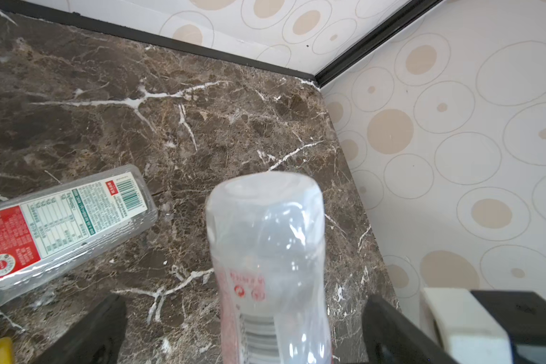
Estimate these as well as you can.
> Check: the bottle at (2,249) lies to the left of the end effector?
yes
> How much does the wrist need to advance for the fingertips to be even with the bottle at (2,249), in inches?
2.2 inches
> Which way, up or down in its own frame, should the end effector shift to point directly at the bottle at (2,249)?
down
